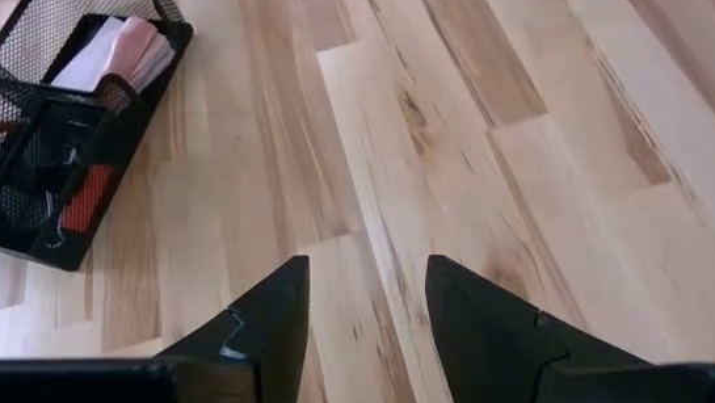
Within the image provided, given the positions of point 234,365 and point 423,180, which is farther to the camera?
point 423,180

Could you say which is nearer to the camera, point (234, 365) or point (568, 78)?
point (234, 365)

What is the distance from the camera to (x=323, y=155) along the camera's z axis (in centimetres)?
28.0

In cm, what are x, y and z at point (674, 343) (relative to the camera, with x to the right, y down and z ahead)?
(15.8, 7.1, 21.7)

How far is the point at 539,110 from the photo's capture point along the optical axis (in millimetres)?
277

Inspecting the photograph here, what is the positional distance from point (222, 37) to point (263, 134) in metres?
0.102

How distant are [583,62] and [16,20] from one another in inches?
15.71

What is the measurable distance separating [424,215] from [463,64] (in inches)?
4.54

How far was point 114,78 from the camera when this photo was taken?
10.50 inches

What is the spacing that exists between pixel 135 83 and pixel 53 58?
0.105 metres

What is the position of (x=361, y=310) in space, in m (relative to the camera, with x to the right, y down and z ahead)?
(0.002, 0.061, 0.238)

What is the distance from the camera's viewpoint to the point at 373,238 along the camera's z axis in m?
0.254

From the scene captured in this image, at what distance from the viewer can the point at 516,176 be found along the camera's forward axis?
0.855 feet

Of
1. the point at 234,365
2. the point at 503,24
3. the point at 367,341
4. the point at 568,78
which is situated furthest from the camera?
the point at 503,24

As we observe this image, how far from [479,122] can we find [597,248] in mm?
101

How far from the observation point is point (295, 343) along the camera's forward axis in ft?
0.272

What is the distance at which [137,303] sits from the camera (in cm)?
25.2

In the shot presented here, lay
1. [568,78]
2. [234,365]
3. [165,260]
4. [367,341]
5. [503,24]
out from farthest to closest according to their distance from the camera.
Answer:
[503,24] > [568,78] > [165,260] > [367,341] > [234,365]

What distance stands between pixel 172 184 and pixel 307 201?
9.6cm

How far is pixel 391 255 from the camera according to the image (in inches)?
9.80

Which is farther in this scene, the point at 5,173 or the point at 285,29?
the point at 285,29

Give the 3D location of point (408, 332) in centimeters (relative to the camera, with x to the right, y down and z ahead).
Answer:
(2.8, 7.1, 23.1)

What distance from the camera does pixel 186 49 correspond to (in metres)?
0.331
